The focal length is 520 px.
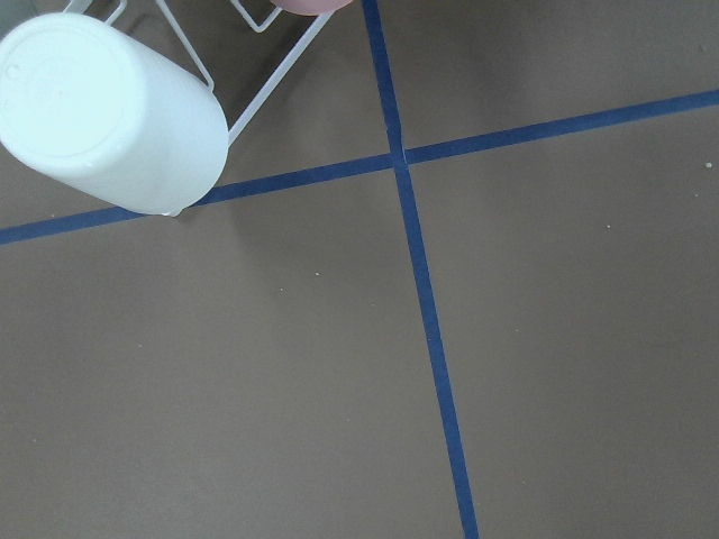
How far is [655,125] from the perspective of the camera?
1.103 feet

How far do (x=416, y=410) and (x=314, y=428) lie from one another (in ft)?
0.225

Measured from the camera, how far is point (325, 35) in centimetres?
33.4

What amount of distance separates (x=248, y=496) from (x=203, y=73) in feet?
0.911

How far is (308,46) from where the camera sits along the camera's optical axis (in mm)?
335

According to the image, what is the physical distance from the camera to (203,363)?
34.4 cm

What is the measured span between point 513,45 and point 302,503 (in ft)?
1.081

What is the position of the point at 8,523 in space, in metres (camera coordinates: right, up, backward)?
(-0.237, -0.170, -0.349)

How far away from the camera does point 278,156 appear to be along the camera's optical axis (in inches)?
13.31

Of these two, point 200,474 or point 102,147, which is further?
point 200,474

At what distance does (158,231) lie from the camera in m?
0.341

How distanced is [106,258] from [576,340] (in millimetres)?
312

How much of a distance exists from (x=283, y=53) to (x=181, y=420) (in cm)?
24.8

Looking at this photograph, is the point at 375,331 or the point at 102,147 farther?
the point at 375,331

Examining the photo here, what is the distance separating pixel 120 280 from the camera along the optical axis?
34.2 centimetres

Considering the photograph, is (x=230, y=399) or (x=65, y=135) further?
(x=230, y=399)

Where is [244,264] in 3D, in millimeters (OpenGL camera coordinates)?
(-76, 5, -341)

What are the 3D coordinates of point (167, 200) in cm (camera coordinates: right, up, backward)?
(-8.7, 3.3, -23.7)

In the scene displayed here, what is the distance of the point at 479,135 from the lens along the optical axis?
33.7cm

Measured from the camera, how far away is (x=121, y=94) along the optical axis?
6.99 inches

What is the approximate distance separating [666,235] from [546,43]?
0.146 m
